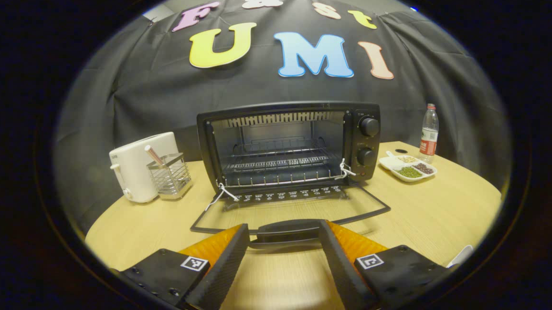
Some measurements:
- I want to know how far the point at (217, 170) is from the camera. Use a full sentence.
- The depth at the point at (217, 170) is 0.299 m.
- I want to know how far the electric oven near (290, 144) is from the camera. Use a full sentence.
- The depth at the electric oven near (290, 144) is 0.567 m.
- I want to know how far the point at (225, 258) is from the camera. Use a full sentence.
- The depth at the point at (225, 258) is 0.076 m.
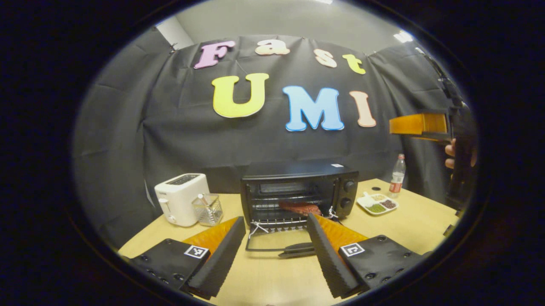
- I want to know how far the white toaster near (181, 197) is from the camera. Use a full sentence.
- The depth at the white toaster near (181, 197) is 0.344 m.
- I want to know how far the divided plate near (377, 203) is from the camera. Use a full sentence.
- The depth at the divided plate near (377, 203) is 0.413 m.
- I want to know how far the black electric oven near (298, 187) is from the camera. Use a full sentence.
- The depth at the black electric oven near (298, 187) is 0.635 m.
